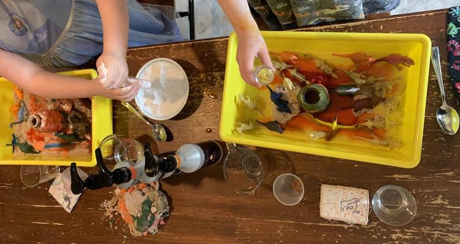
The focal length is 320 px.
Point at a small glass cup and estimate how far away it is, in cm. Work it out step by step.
Location: (243, 170)
Edge pixels: (233, 143), (253, 194)
Size in the image = √((253 − 233)² + (194 − 143)²) = 55 px
True size ≈ 11.0 cm
Distance = focal length × true size ÷ size in the image = 320 × 11.0 ÷ 55 = 64.0 cm
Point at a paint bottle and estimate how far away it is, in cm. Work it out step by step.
Location: (191, 157)
Edge pixels: (146, 168), (222, 149)
Size in the image = √((222 − 146)² + (168 − 149)²) = 78 px
True size ≈ 15.1 cm
Distance = focal length × true size ÷ size in the image = 320 × 15.1 ÷ 78 = 61.9 cm
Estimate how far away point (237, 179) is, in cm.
64.0
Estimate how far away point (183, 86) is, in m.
0.666
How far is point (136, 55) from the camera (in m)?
0.715
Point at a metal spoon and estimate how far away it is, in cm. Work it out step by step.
Location: (154, 127)
Edge pixels: (121, 102), (165, 138)
Size in the image = √((165 − 121)² + (138 − 102)²) = 57 px
True size ≈ 12.3 cm
Distance = focal length × true size ÷ size in the image = 320 × 12.3 ÷ 57 = 69.1 cm
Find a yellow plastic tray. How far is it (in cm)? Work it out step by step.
Location: (324, 51)
Edge pixels: (223, 95), (425, 95)
Size in the image = 425 − 223 = 202 px
True size ≈ 34.2 cm
Distance = focal length × true size ÷ size in the image = 320 × 34.2 ÷ 202 = 54.2 cm
